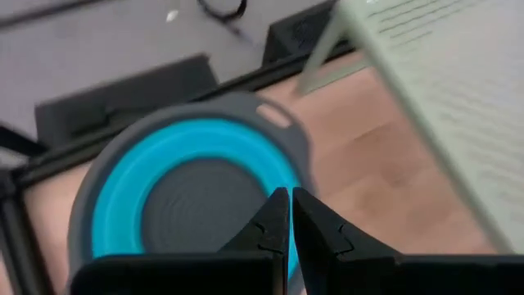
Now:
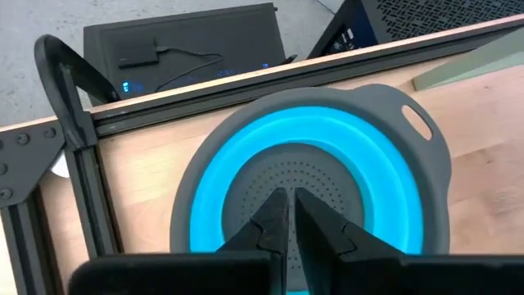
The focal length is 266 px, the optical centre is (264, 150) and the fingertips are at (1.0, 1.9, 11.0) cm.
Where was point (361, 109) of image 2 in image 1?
[229, 115]
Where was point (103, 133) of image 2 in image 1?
[24, 183]
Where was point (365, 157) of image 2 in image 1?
[251, 155]
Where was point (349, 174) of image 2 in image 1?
[248, 175]
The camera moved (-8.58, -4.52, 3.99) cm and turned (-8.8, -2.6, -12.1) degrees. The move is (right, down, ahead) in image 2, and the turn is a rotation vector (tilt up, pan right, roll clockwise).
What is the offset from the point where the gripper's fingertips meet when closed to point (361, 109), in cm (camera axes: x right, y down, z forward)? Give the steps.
Same point in image 1: (229, 115)
Lens distortion: small
Without the rotation = (229, 115) rotated by (8.8, 2.6, 12.1) degrees = (253, 67)
Shift in x = 253 - 361 = -108 px
Pixels from centre = 253 - 264 = -11 px
Depth = (focal length * move right - pixels from centre * move ahead) / shift = (266 * (-8.58) - (-11) * 3.99) / (-108) = (-2282.28 - (-43.89)) / (-108) = -2238.39 / (-108) = 20.7 cm
Right of the camera = (x - centre x) * depth / focal length = (361 - 264) * 20.7 / 266 = 7.5 cm
Down from the camera = (y - centre y) * depth / focal length = (109 - 150) * 20.7 / 266 = -3.2 cm
Offset = (right, down, depth) - fingertips = (7.5, -3.2, 20.7) - (1.0, 1.9, 11.0) = (6.5, -5.1, 9.7) cm
If I closed now, would that point be between the fingertips? no
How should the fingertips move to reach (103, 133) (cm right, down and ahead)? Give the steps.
Same point in image 1: (24, 183)
Lens distortion: small
Without the rotation = (24, 183) rotated by (8.8, 2.6, 12.1) degrees = (46, 94)
Shift in x = 46 - 103 = -57 px
Pixels from centre = 46 - 264 = -218 px
Depth = (focal length * move right - pixels from centre * move ahead) / shift = (266 * (-8.58) - (-218) * 3.99) / (-57) = (-2282.28 - (-869.82)) / (-57) = -1412.46 / (-57) = 24.8 cm
Right of the camera ≈ -15.2 cm
Down from the camera ≈ -1.5 cm
Offset = (right, down, depth) - fingertips = (-15.2, -1.5, 24.8) - (1.0, 1.9, 11.0) = (-16.2, -3.4, 13.8) cm
If I closed now, would that point be between the fingertips? no
